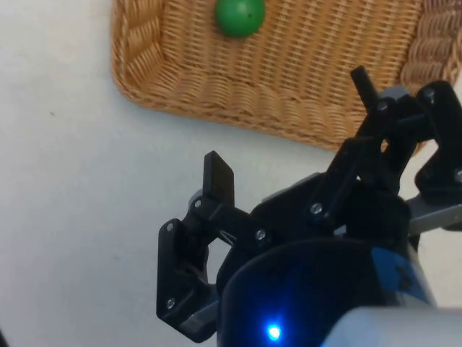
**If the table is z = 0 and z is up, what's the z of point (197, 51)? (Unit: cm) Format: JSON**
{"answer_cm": 1.5}

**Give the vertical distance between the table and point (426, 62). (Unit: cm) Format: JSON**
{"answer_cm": 3.9}

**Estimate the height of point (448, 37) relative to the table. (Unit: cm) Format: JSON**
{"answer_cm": 5.2}

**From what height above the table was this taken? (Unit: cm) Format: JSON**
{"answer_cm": 44.6}

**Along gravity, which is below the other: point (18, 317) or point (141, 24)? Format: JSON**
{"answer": "point (18, 317)"}

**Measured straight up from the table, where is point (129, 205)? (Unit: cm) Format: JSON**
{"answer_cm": 0.0}

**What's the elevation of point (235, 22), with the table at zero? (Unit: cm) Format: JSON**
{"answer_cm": 5.4}

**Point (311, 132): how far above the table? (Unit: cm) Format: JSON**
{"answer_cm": 6.1}

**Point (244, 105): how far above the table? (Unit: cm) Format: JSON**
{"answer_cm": 4.8}

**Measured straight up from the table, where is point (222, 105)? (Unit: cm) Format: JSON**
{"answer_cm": 5.3}

